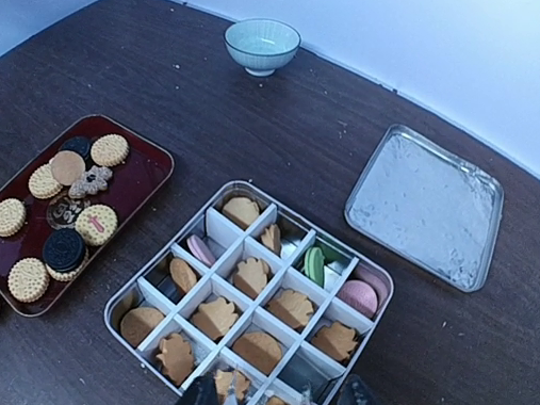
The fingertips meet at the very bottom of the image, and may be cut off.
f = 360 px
(1) From fingertips to the red tray located at [146, 169], what's the distance (centimetres)? Use a full sentence.
Solution: Measured at the fingertips, my distance to the red tray located at [146, 169] is 35.5 cm.
(2) How far must the fingertips go to be at the lid located at [426, 204] (centimetres)? Use a full sentence.
Solution: From the fingertips, the distance to the lid located at [426, 204] comes to 37.7 cm.
